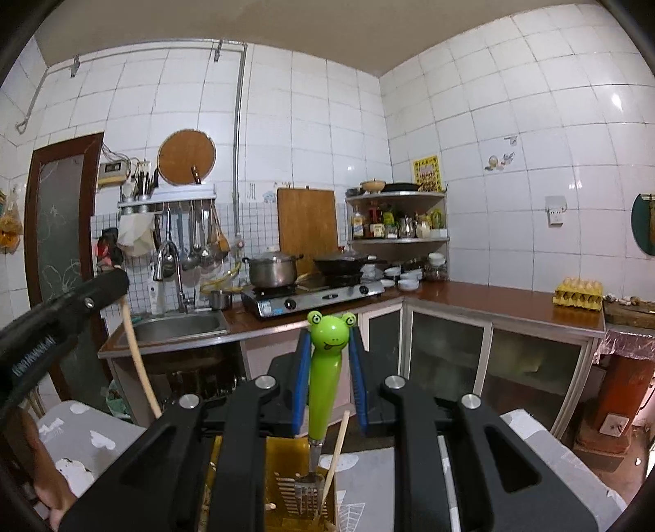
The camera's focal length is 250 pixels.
What distance is there between the surface at <148, 235> and the gas stove at <311, 297>?
A. 91.9 centimetres
B. 145.0 centimetres
Answer: A
how about the steel sink at <180, 325>, is it farther than 50 centimetres from the camera
A. No
B. Yes
Answer: B
If I'm looking through this camera, how far away is the surface at <239, 158>?
A. 64.5 centimetres
B. 141.4 centimetres
Answer: B
What's the camera depth reading for the L-shaped brown counter at <491, 297>?
A. 186.5 centimetres
B. 116.2 centimetres
Answer: B
Is the green frog-shaped handle at <326, 368> in front of the yellow basket at <283, 463>, as seen from the camera?
A. No
B. Yes
Answer: B
What's the z-distance of the gas stove at <311, 297> from the camera?
A. 73.3 centimetres
B. 116.6 centimetres
Answer: B
depth check: the surface at <255, 73> vs the surface at <470, 319>, which is farther
A. the surface at <470, 319>
B. the surface at <255, 73>
Answer: B
